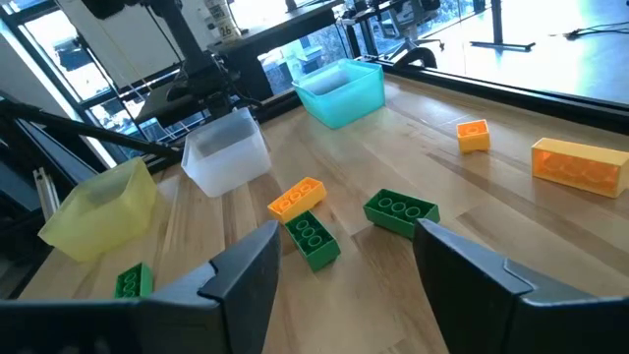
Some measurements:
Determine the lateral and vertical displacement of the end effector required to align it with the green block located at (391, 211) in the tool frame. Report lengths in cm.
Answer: right: 5.7 cm; down: 8.0 cm
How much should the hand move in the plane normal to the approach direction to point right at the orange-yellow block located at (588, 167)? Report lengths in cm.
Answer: right: 20.5 cm; down: 2.5 cm
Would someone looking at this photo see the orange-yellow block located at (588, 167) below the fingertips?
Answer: no
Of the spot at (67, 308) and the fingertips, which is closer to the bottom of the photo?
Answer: the spot at (67, 308)
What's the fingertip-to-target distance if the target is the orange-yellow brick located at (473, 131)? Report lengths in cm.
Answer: 30.6 cm
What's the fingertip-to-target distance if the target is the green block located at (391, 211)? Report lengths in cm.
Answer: 20.2 cm
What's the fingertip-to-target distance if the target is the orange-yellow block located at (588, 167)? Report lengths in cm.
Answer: 25.3 cm
